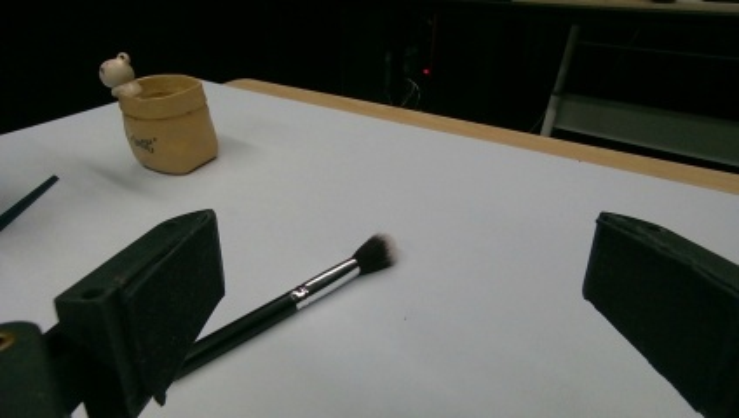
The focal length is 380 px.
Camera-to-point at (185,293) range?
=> 73 mm
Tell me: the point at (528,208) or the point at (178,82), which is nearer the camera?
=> the point at (528,208)
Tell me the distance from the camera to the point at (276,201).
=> 323 mm
